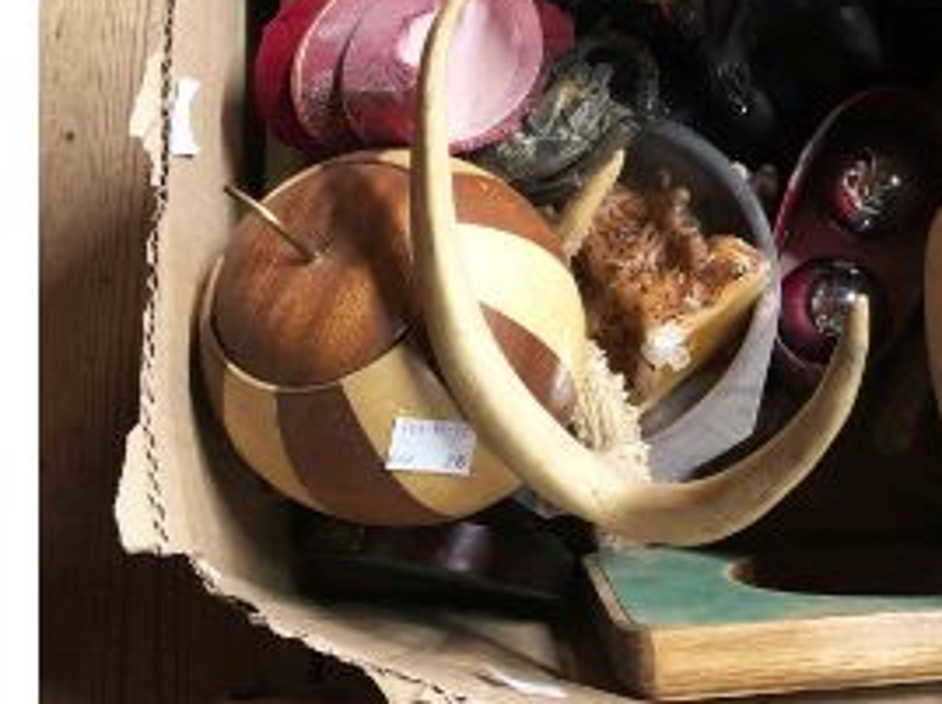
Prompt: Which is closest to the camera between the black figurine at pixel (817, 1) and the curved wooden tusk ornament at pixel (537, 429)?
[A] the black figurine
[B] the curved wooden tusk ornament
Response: B

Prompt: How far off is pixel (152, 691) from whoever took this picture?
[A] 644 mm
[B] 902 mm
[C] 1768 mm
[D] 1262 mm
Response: B

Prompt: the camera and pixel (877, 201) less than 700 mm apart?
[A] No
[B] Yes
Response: A

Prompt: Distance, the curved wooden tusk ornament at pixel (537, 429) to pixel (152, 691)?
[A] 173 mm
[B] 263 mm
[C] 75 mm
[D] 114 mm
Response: B

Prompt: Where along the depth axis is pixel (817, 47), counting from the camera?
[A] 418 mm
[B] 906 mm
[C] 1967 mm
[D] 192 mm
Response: B

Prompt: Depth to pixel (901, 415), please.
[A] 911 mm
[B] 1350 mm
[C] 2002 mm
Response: A

